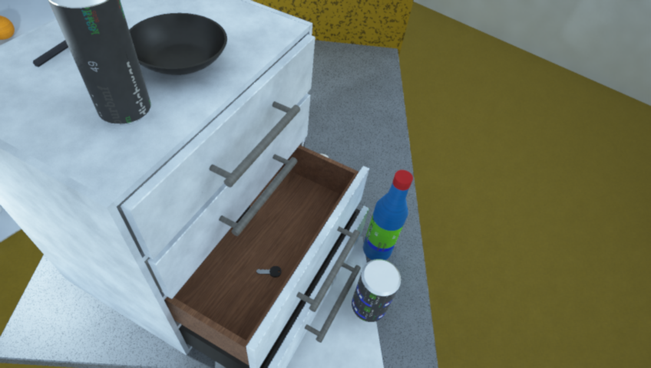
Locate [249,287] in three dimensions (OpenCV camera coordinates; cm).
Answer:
(-12.1, 16.3, 65.7)

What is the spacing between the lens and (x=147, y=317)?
0.63m

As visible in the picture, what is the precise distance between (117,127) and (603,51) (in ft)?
8.76

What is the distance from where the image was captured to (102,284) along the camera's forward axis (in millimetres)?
622

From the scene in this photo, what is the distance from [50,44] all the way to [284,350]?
509mm

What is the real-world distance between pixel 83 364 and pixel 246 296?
29.5 cm

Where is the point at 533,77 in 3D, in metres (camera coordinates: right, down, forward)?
(1.202, -0.617, 2.400)

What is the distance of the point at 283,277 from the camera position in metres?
0.67

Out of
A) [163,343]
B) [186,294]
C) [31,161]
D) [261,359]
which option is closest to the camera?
[31,161]

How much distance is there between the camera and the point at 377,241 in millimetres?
783

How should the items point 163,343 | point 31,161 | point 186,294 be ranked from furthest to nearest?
1. point 163,343
2. point 186,294
3. point 31,161

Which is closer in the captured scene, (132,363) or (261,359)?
(261,359)

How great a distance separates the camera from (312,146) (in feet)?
3.36

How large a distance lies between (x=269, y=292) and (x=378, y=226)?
0.23 meters

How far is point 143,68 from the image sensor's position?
491 millimetres

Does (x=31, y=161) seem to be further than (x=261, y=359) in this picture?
No

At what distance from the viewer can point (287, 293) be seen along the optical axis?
22.07 inches

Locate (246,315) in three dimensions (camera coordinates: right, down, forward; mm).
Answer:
(-120, 199, 628)

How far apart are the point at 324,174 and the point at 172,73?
1.200ft

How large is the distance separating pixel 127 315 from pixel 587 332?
1.48 metres

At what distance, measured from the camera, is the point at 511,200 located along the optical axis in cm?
179.4

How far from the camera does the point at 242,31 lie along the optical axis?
55.9 centimetres
